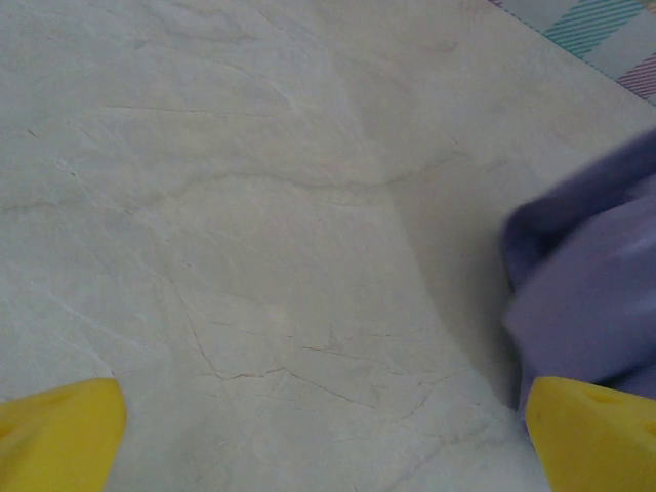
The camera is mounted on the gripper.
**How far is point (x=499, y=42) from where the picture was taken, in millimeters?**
474 mm

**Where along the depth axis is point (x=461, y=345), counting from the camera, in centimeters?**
27.8 cm

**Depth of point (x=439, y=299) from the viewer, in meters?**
0.284 m

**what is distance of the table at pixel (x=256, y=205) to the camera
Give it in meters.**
0.243 m

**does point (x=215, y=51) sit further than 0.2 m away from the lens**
yes

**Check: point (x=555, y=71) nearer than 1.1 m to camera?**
yes

